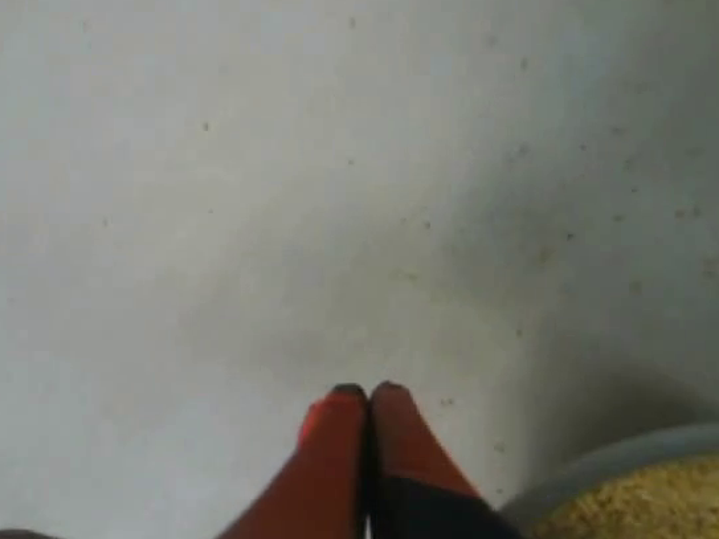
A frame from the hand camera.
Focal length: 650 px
- In this picture, how far from the camera is the point at (74, 117) in cm? Leave out the unit.
= 18.0
- Work out how far the point at (497, 257) is from the camera's viewpoint. Answer in cm. Leave out the unit.
= 16.0
- For this image, is the camera closer to the point at (355, 436) or not, when compared with the point at (208, 501)?
= Yes.
- What is the distance between the camera and the point at (144, 86) in cm? Leave out the unit.
= 17.6
- depth of the point at (109, 326)
Answer in cm. Leave out the unit.
= 17.8
- The point at (109, 326) to the point at (144, 86), how far in cm? Leave out the unit.
= 6.5
- Camera-to-point at (307, 102) range in cm? Leave out the unit.
= 16.9
